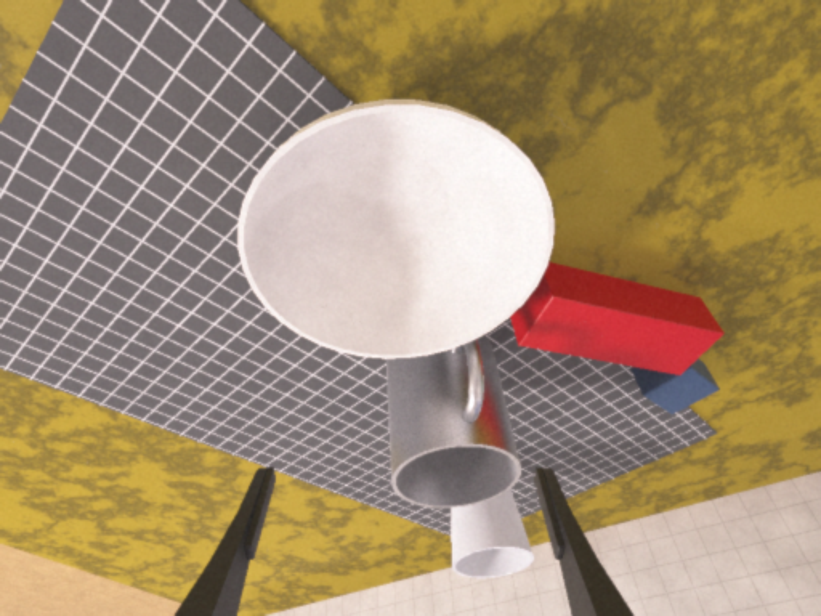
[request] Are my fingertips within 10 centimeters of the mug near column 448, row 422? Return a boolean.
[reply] false
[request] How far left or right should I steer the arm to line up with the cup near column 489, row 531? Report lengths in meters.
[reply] About 0.075 meters to the right, I think.
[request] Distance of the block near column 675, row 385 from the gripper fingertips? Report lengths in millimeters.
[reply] approx 376 millimeters
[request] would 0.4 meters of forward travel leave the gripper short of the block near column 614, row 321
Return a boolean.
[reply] false
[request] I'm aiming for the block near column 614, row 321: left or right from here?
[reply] Going by the photo, right.
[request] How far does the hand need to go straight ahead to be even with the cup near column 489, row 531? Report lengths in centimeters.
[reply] 21.4 centimeters from the fingertips.
